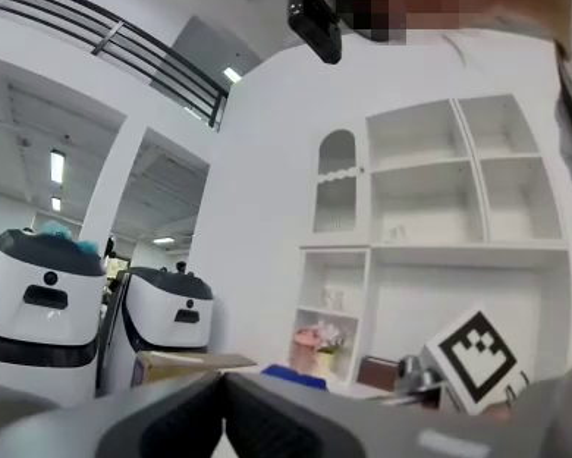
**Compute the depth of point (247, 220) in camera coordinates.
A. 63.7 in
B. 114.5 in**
A.

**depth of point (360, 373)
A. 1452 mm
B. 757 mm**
B.

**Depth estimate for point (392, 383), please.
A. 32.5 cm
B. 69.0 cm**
B.

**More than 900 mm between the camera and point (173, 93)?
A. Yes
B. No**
A.

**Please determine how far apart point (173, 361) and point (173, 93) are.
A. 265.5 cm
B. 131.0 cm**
A.

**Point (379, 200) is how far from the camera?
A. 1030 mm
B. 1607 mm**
A.

